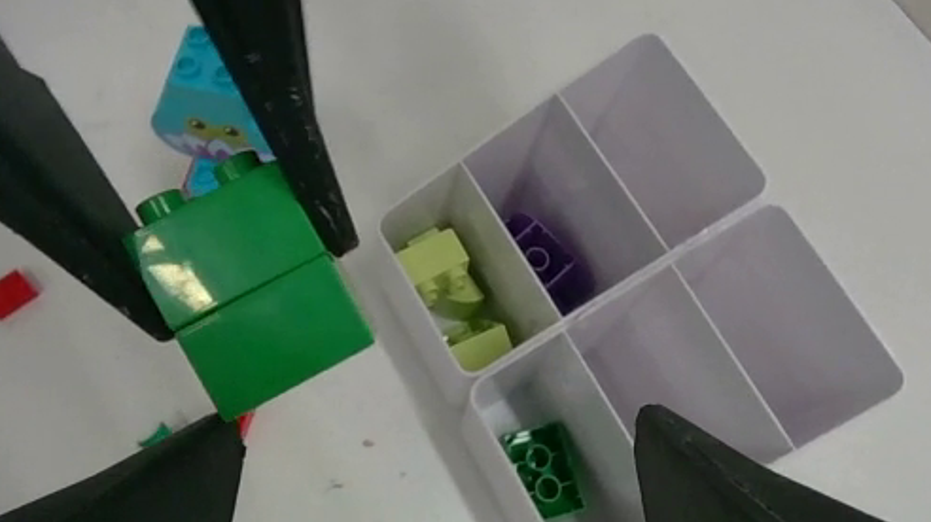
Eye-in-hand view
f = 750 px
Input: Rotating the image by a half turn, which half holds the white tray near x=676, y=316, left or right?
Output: left
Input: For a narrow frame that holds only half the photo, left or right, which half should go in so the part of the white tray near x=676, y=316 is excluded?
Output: left
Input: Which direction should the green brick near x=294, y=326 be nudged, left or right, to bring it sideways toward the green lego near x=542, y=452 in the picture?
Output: right
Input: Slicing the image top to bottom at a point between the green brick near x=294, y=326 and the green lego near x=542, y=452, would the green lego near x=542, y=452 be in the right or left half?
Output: right
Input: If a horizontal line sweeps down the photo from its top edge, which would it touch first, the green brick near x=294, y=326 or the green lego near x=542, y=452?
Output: the green brick
